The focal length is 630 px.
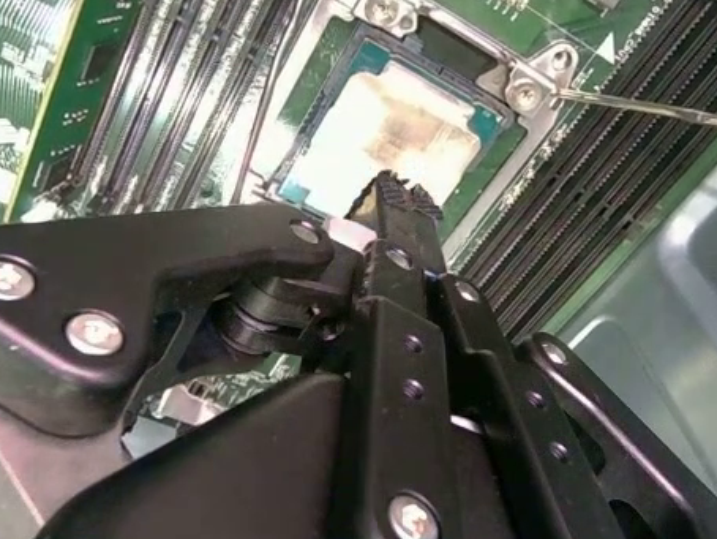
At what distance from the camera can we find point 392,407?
77 mm

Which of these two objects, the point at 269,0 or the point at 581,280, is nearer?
the point at 269,0

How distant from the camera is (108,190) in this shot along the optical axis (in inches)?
7.36

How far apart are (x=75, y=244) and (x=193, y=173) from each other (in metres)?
0.113

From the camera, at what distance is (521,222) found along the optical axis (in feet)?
0.646

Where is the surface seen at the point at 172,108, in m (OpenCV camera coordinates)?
(-0.052, -0.046, 0.175)

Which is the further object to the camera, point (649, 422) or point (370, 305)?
point (649, 422)

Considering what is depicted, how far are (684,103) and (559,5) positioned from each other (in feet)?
0.153

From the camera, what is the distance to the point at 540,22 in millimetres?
166

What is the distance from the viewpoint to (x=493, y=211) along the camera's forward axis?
0.198 meters

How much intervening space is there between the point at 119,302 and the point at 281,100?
114 mm

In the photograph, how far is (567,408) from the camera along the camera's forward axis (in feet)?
0.364

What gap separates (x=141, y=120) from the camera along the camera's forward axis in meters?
0.177

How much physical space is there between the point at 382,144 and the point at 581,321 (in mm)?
98

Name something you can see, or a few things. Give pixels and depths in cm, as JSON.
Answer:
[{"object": "cpu", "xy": [398, 138], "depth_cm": 17.6}]

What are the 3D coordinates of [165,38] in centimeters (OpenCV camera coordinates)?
(-5.2, -6.2, 16.4)

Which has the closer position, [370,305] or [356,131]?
[370,305]

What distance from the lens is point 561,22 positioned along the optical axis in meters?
0.166
